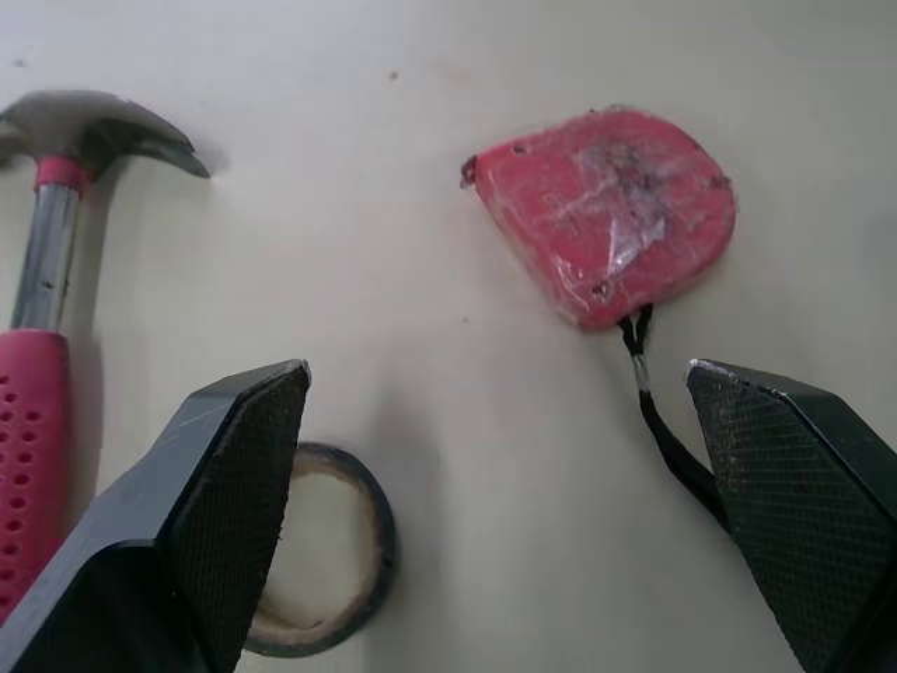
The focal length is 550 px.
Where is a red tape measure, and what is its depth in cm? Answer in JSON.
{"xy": [608, 211], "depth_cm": 13.7}
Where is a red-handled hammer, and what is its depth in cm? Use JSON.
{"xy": [41, 321], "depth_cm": 12.9}
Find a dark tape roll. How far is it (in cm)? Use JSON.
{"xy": [316, 554], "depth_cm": 11.6}
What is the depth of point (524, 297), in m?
0.146
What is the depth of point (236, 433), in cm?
7.0
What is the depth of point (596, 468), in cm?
12.5
